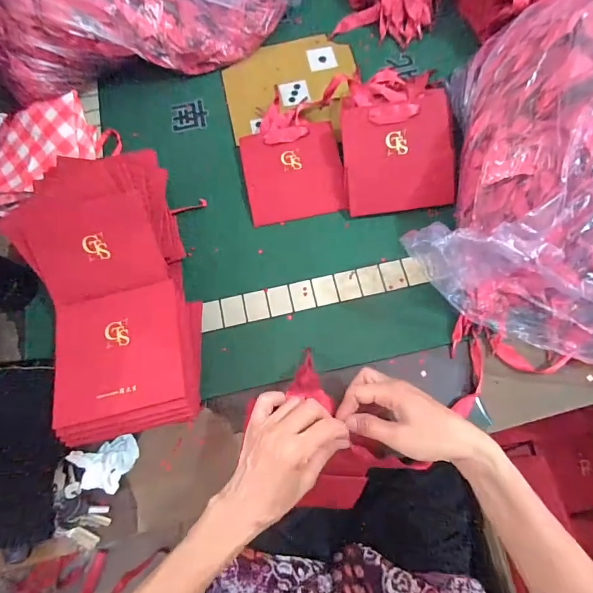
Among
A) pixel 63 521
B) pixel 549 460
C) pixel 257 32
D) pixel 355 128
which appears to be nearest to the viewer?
pixel 63 521

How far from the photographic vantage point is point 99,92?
0.607m

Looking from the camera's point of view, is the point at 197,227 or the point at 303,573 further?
the point at 197,227

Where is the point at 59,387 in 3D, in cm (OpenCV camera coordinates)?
(-25.1, 9.7, 40.3)

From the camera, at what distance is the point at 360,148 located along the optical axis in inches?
20.12

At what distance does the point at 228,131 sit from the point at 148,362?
369 mm

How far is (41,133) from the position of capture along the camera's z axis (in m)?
0.528

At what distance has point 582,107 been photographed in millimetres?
346

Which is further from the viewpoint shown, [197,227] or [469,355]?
[197,227]

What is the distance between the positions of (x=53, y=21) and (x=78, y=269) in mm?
338

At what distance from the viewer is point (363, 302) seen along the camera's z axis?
0.497m

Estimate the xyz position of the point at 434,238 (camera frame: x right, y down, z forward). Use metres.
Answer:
(0.133, -0.056, 0.368)

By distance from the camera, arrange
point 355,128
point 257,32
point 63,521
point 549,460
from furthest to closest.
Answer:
point 549,460, point 257,32, point 355,128, point 63,521

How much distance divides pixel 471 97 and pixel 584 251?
10.42 inches

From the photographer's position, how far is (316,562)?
0.459 m

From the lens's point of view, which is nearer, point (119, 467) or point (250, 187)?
point (119, 467)

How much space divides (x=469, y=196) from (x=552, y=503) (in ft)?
2.085

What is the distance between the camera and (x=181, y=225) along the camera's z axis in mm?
532

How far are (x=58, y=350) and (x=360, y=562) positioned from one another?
435 millimetres

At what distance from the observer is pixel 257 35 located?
604 millimetres

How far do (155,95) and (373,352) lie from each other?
52.3 centimetres

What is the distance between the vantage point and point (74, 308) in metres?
0.432

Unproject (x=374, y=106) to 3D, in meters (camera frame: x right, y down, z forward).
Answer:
(0.103, -0.251, 0.503)
